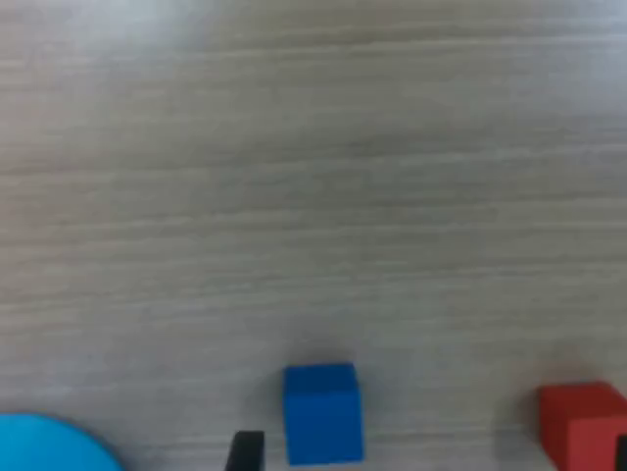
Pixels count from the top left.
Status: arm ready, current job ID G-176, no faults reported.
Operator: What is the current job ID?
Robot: The current job ID is G-176.
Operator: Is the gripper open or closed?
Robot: It is open
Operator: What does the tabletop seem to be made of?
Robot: Wood or wood-look laminate
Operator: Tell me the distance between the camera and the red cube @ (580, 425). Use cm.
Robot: 19.8
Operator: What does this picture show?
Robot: A blue cube, a red cube and part of a bright blue rounded object sit on a streaky grey-brown surface, with dark gripper fingertips at the bottom edge.
